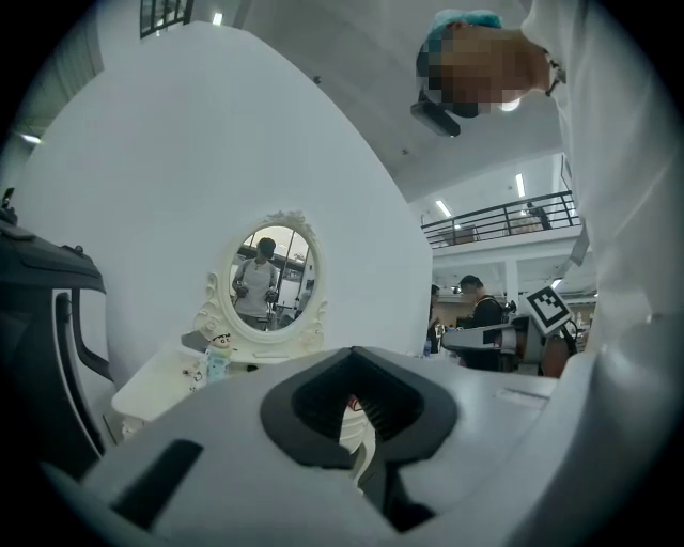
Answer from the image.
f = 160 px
distance camera to pixel (x=362, y=325) (cm): 118
depth diff pixel (x=495, y=248) - pixel (x=377, y=328) (cm): 160
range to pixel (x=261, y=219) (cm): 86
measured depth of pixel (x=395, y=166) (cm): 540
